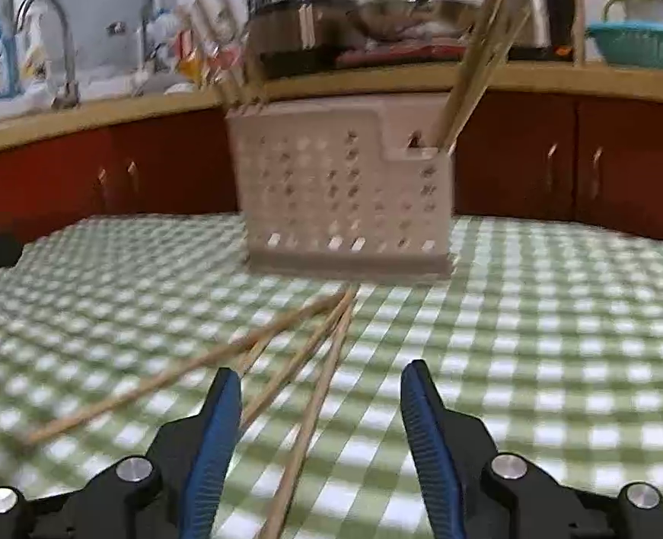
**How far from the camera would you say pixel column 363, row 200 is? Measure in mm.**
I'd say 363 millimeters.

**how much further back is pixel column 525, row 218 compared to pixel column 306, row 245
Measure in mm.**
Close to 318 millimeters.

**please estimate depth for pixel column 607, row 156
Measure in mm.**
Looks like 583 millimeters.

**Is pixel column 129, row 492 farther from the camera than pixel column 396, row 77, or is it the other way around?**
Pixel column 396, row 77, I'd say.

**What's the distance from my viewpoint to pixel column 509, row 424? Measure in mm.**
Around 210 millimeters.

